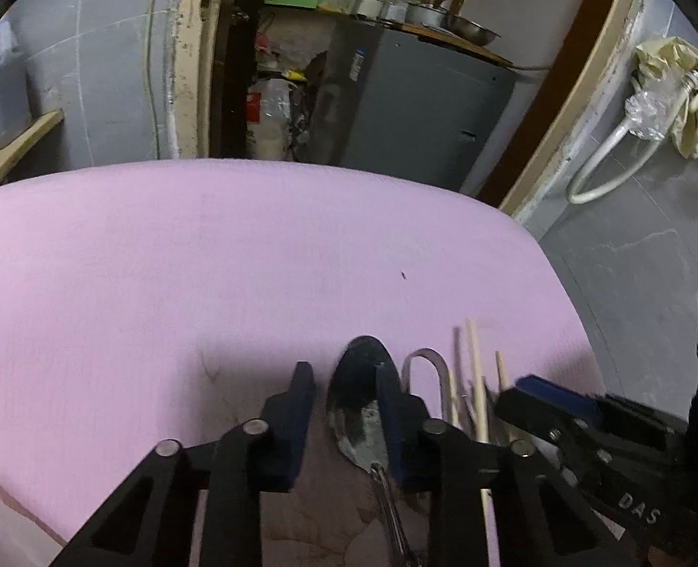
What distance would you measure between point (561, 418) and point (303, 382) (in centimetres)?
11.8

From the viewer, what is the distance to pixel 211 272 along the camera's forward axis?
0.431ft

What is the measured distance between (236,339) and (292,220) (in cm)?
7.2

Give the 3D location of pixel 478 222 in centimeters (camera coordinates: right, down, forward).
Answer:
(10.1, -4.9, 21.3)

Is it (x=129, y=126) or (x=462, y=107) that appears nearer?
(x=129, y=126)

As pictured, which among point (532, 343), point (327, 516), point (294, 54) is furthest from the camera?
point (294, 54)

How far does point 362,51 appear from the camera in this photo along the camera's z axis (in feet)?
2.123

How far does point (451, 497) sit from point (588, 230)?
0.747 m

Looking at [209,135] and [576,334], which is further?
[209,135]

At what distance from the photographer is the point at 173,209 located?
0.446ft

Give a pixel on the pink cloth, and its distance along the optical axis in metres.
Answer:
(234, 270), 0.136 metres

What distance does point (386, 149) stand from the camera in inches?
33.30

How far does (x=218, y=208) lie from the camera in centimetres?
14.6

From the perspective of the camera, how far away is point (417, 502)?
0.100 metres

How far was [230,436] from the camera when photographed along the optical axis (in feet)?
0.227

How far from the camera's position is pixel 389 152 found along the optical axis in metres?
0.857

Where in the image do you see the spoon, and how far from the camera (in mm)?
[357,407], 111 mm

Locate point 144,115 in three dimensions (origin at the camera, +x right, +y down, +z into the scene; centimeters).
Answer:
(-30.5, -25.8, 31.2)

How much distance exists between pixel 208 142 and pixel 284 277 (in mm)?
441
